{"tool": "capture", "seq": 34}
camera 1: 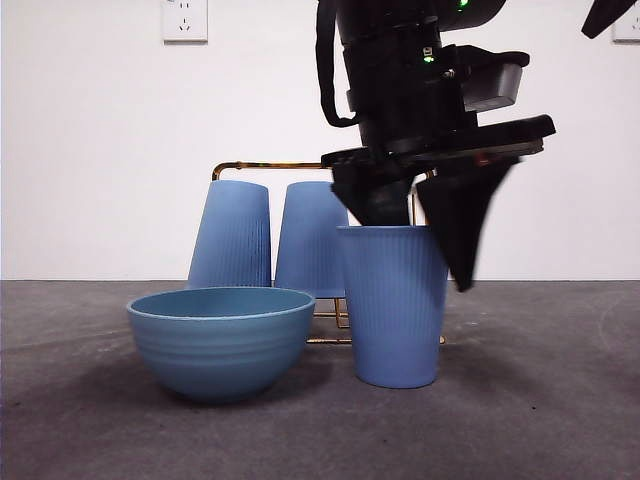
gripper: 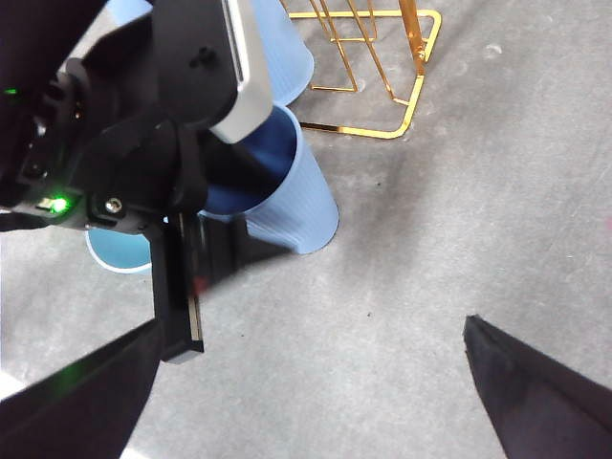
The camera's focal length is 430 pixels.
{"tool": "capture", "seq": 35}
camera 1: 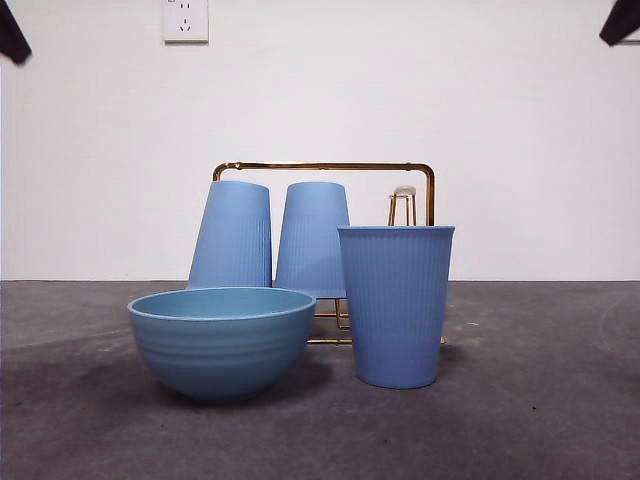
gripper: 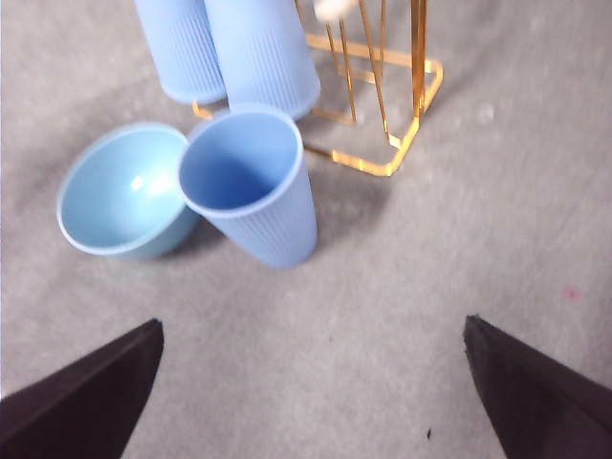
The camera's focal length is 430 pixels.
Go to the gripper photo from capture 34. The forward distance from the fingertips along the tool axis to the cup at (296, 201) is 14.8 centimeters.
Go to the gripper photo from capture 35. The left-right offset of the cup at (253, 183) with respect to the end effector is 4.7 centimeters to the left.
